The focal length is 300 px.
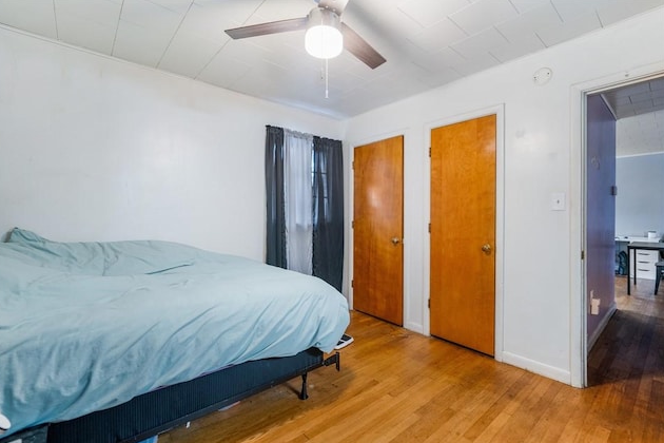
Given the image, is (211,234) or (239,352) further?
(211,234)

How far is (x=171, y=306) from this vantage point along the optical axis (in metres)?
1.24

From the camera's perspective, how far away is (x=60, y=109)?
2.13m

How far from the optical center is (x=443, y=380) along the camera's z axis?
6.94ft

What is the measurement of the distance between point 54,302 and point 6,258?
2.03ft

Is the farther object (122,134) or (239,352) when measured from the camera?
(122,134)

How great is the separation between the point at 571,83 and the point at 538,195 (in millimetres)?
785

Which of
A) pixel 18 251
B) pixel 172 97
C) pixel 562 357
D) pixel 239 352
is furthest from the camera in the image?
pixel 172 97

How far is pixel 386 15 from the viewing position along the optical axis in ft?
5.87

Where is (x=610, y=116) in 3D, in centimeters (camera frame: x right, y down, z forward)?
(300, -113, 322)

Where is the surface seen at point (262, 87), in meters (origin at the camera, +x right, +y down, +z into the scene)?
(-0.66, -1.29, 2.84)

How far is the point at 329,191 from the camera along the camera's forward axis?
11.9 feet

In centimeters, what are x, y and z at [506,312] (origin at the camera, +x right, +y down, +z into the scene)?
(140, 73, 239)

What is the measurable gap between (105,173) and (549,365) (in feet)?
11.9

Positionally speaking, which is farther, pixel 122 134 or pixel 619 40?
pixel 122 134

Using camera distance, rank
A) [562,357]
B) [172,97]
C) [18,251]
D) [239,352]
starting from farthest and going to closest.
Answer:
[172,97], [562,357], [18,251], [239,352]

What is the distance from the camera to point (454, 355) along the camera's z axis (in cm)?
250

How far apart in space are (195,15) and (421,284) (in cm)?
282

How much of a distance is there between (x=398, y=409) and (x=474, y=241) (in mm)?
1490

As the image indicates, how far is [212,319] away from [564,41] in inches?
111

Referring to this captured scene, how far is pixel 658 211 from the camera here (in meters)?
5.53

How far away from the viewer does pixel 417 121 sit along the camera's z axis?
299 cm

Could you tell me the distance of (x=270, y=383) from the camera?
161 cm
